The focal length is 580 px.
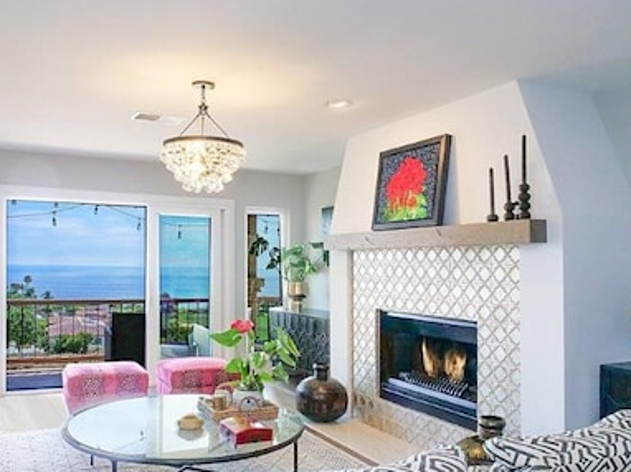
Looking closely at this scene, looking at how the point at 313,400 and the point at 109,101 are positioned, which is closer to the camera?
the point at 109,101

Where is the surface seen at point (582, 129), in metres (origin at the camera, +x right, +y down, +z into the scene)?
(1.71, -0.68, 3.96)

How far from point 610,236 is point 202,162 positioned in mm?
2531

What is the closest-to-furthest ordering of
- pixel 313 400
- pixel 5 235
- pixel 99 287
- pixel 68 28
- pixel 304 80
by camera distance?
1. pixel 68 28
2. pixel 304 80
3. pixel 313 400
4. pixel 5 235
5. pixel 99 287

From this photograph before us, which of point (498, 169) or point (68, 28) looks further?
point (498, 169)

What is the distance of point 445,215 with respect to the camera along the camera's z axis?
420 cm

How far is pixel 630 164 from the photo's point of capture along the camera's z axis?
3971 millimetres

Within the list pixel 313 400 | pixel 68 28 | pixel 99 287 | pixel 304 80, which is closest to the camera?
pixel 68 28

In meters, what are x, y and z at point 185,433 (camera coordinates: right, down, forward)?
(-0.72, 1.09, 3.11)

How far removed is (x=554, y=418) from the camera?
3.51 m

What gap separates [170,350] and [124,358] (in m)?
0.56

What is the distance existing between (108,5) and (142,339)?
4492 millimetres

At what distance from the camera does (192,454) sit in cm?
278

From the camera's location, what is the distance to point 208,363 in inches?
199

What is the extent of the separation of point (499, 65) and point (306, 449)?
2.81 metres

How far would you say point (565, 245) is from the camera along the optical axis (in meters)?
3.53

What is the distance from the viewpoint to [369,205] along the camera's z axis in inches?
193

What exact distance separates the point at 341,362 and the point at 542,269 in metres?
2.17

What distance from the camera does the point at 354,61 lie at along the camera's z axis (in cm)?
332

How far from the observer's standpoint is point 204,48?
303 cm

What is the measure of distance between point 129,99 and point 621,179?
10.8 ft

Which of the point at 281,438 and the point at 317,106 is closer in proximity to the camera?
the point at 281,438

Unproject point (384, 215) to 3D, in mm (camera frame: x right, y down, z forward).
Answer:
(522, -158, 4616)
